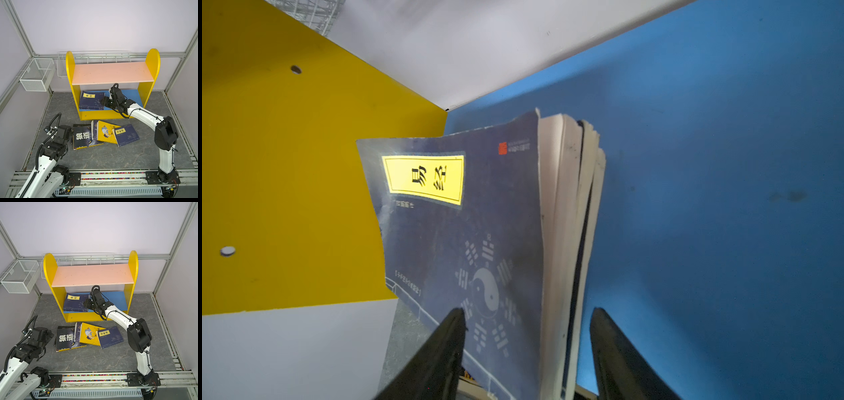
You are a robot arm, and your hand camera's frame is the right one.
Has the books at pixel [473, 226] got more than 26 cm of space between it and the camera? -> No.
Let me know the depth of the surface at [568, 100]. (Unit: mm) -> 167 mm.
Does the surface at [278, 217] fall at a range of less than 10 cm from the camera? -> No.
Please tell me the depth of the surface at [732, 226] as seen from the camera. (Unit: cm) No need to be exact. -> 10 cm.
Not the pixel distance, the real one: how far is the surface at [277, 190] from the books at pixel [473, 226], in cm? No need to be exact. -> 15 cm.
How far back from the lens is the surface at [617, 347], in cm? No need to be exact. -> 7 cm.
